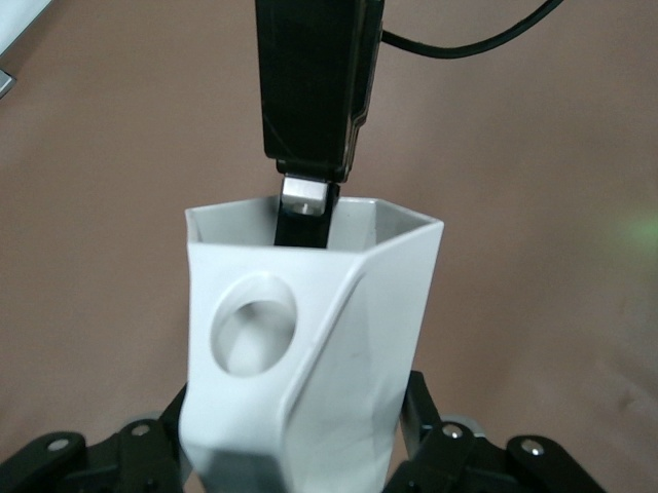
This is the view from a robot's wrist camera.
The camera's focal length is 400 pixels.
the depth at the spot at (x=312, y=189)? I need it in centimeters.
15.2 cm
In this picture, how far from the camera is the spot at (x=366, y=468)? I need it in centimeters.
13.8 cm
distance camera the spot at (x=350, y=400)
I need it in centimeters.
11.7 cm
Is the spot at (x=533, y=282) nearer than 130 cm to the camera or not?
yes
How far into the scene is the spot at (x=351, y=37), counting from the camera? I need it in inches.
4.7 in
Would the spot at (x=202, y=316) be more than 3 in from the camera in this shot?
yes
